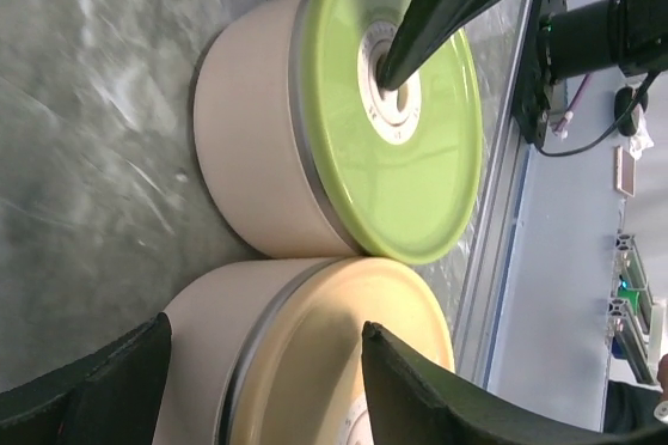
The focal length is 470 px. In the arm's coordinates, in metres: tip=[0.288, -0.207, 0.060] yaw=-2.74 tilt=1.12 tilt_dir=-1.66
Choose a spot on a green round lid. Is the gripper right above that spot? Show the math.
Green round lid: pixel (398, 156)
Spot straight below the gripper: (265, 331)
Error right in the picture ≈ 0.048 m
Error up in the picture ≈ 0.063 m
Picture right, in the arm's axes = (cos(yaw), sin(yaw)) = (cos(-2.74), sin(-2.74)) = (-0.920, -0.391)
Picture up, in the arm's axes = (-sin(yaw), cos(yaw)) = (0.391, -0.920)
Move = error right · picture right + error up · picture up = 0.048 · (-0.920, -0.391) + 0.063 · (0.391, -0.920) = (-0.020, -0.077) m
Goal = tip + move = (0.288, -0.207) + (-0.020, -0.077) = (0.268, -0.284) m
Distance to move = √((-0.020)² + (-0.077)²) = 0.080 m
Lined up (within 0.02 m)? 0.080 ≥ 0.02, so no
